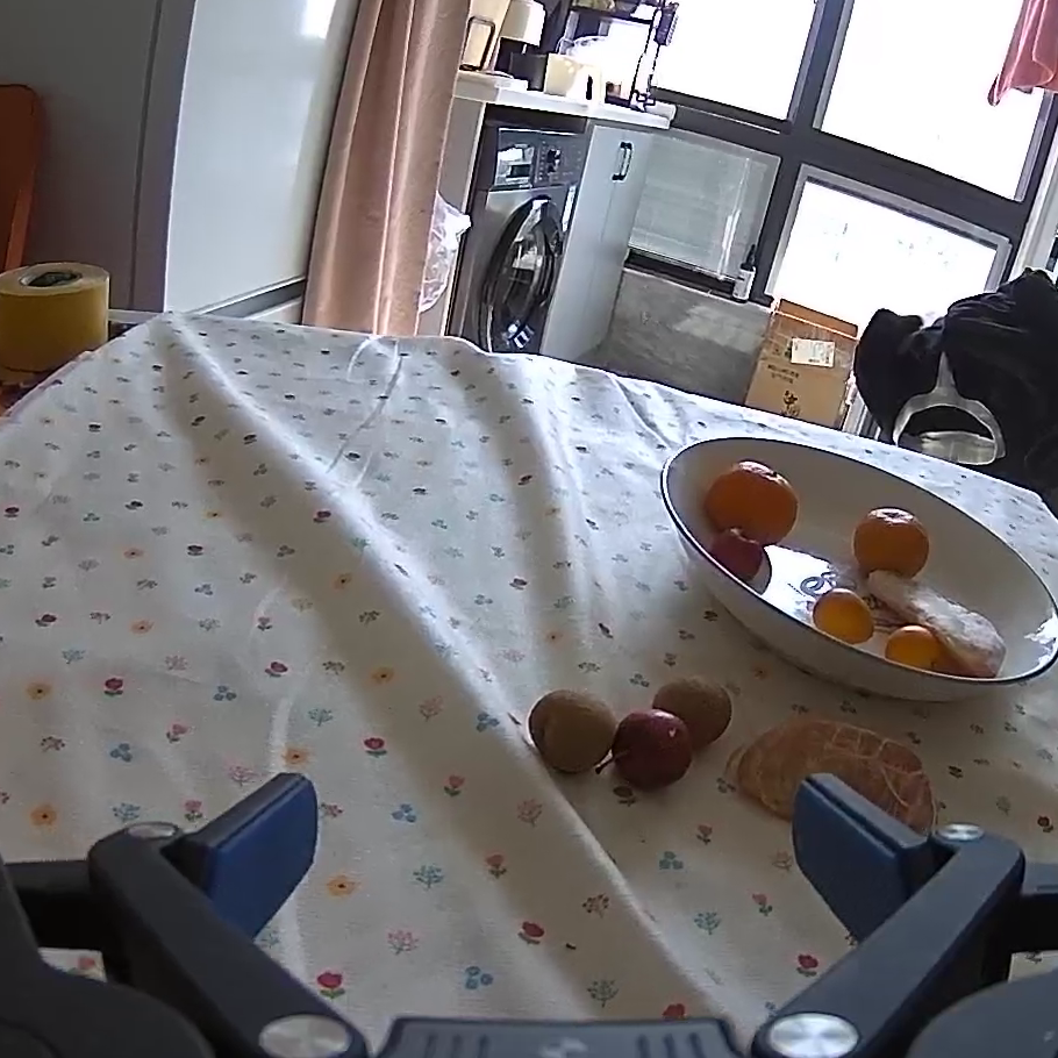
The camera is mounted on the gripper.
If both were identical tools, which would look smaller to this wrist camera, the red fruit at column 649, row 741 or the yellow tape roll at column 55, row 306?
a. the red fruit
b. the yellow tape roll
b.

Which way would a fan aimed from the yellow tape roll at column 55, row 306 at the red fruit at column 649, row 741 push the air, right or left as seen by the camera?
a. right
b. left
a.

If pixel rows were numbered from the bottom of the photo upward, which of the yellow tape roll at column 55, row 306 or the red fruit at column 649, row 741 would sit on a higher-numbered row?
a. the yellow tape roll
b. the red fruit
a.

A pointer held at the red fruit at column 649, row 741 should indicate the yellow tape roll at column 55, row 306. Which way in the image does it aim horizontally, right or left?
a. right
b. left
b.

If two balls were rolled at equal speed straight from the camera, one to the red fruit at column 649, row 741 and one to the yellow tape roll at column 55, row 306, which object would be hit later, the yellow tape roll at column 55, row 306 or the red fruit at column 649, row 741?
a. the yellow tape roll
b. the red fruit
a.

